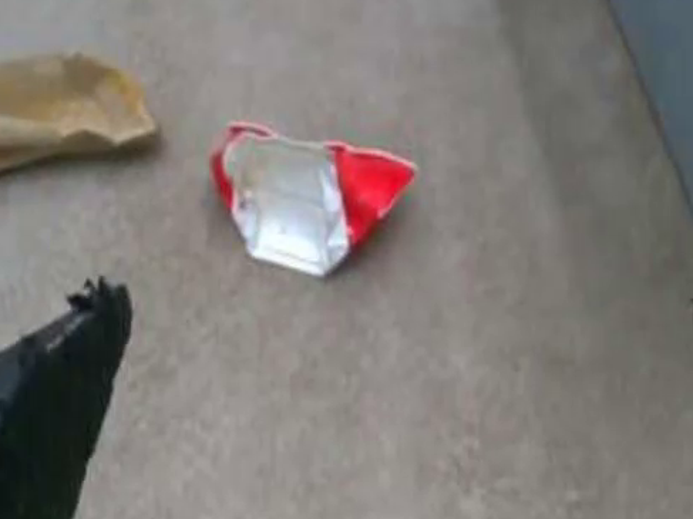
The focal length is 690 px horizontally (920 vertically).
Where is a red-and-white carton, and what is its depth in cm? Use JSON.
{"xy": [308, 196], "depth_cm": 49.9}
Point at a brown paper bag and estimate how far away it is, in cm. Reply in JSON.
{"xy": [32, 118], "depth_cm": 54.7}
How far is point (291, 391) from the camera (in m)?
0.458
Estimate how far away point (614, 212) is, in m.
0.562
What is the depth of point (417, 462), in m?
0.432
